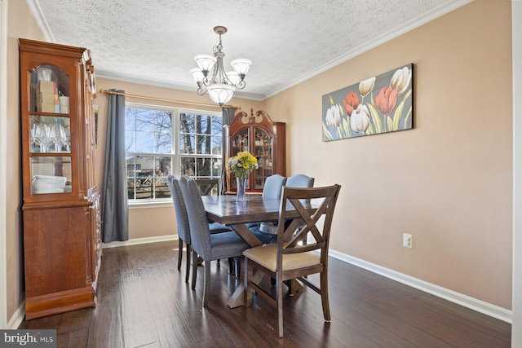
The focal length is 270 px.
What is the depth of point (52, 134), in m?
2.174
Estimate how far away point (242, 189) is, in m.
2.910
